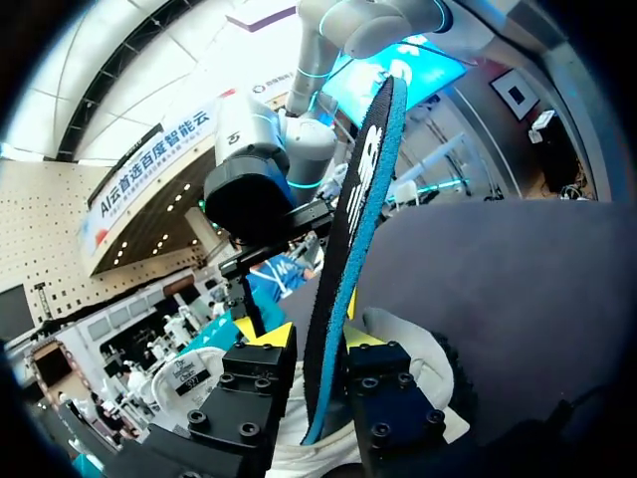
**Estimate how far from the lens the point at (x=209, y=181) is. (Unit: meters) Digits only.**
0.15

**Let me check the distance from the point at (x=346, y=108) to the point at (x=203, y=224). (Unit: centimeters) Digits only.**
688

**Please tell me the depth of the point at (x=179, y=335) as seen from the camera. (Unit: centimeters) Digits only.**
420

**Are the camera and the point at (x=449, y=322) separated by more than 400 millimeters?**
Nope

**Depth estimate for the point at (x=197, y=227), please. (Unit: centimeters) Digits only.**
661

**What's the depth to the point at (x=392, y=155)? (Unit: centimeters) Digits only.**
6

